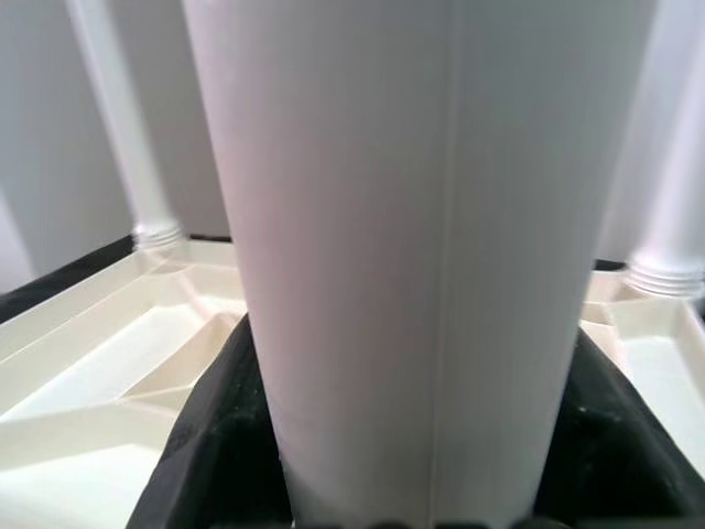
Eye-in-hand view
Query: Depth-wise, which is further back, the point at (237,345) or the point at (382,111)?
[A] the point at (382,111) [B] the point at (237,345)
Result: B
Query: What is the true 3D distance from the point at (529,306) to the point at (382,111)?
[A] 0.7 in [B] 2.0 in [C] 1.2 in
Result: C
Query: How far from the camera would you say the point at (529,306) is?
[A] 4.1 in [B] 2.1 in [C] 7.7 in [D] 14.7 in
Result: B
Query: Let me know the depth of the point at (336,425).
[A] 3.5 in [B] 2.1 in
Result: B
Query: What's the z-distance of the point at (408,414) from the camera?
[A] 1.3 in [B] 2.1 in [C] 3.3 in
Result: B
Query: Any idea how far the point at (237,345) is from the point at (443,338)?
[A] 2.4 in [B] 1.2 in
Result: B
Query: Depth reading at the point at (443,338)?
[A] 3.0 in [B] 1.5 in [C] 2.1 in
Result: C
